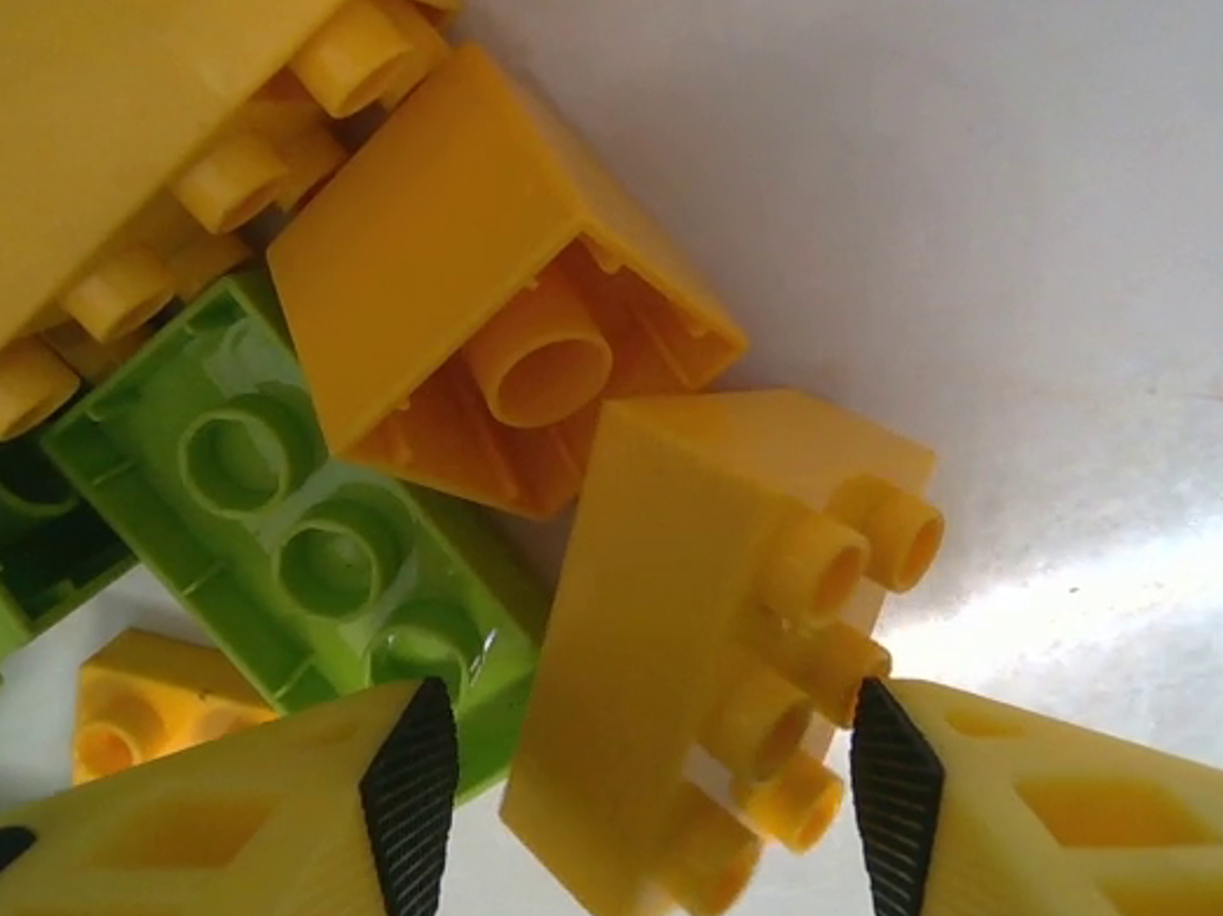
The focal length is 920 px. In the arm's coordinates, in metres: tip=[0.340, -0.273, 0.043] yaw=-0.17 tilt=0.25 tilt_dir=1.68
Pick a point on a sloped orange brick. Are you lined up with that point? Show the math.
Sloped orange brick: pixel (483, 291)
Going straight down, the gripper lands at: (651, 725)
Offset right in the image ≈ -0.014 m
Offset up in the image ≈ 0.045 m
Image right, in the arm's axes = (cos(yaw), sin(yaw)) = (cos(-0.17), sin(-0.17)) = (0.986, -0.169)
Image up, in the arm's axes = (-sin(yaw), cos(yaw)) = (0.169, 0.986)
Move = offset right × image right + offset up × image up = -0.014 × (0.986, -0.169) + 0.045 × (0.169, 0.986) = (-0.006, 0.047) m
Goal = tip + move = (0.340, -0.273) + (-0.006, 0.047) = (0.334, -0.226) m
Length of the move = √((-0.006)² + 0.047²) = 0.047 m
Lined up (within 0.02 m)? 0.047 ≥ 0.02, so no
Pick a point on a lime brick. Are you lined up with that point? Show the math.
Lime brick: pixel (298, 523)
Going straight down, the gripper lands at: (651, 725)
Offset right in the image ≈ -0.040 m
Offset up in the image ≈ 0.018 m
Image right, in the arm's axes = (cos(yaw), sin(yaw)) = (cos(-0.17), sin(-0.17)) = (0.986, -0.169)
Image up, in the arm's axes = (-sin(yaw), cos(yaw)) = (0.169, 0.986)
Move = offset right × image right + offset up × image up = -0.040 × (0.986, -0.169) + 0.018 × (0.169, 0.986) = (-0.036, 0.025) m
Goal = tip + move = (0.340, -0.273) + (-0.036, 0.025) = (0.304, -0.248) m
Length of the move = √((-0.036)² + 0.025²) = 0.044 m
Lined up (within 0.02 m)? 0.044 ≥ 0.02, so no
